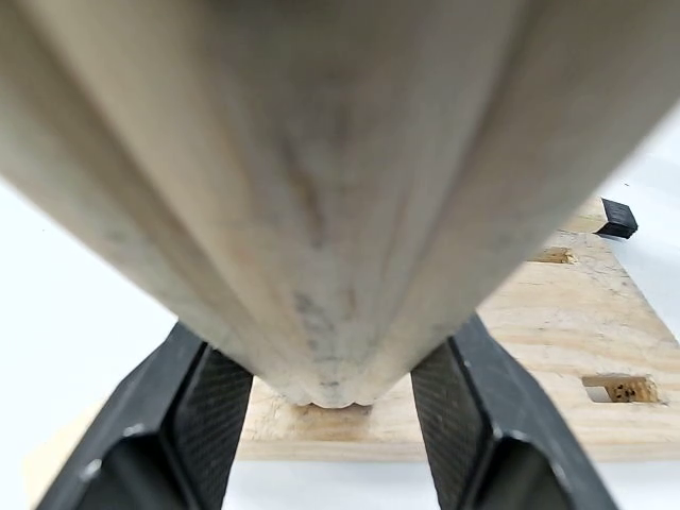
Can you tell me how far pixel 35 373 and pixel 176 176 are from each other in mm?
213

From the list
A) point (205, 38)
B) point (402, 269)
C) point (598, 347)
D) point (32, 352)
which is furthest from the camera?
point (32, 352)

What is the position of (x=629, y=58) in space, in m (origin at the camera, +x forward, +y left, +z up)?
(0.027, -0.024, 0.018)

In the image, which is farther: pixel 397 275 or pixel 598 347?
pixel 598 347

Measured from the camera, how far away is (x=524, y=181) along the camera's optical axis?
0.034 m

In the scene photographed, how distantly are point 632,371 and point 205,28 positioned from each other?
0.162 meters

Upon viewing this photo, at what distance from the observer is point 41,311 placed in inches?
7.76

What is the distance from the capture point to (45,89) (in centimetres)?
2.7

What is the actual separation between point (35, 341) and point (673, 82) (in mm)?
264

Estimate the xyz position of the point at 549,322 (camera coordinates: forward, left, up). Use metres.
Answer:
(0.133, -0.086, -0.021)

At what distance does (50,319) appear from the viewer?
19.4 centimetres

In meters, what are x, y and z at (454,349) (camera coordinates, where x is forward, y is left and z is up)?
(0.062, -0.022, -0.015)

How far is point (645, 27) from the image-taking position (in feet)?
0.085

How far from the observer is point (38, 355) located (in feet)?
0.588

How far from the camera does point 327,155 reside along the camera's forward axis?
1.22 inches

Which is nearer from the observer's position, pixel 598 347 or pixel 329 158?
pixel 329 158

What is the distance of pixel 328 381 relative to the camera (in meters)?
0.075

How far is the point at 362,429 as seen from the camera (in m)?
0.102

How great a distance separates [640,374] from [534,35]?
145 mm

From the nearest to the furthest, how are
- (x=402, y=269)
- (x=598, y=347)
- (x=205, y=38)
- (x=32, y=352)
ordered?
(x=205, y=38) → (x=402, y=269) → (x=598, y=347) → (x=32, y=352)

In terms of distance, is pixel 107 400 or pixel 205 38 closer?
pixel 205 38

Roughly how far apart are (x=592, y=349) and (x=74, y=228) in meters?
0.159

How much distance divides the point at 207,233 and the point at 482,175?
3.2 centimetres
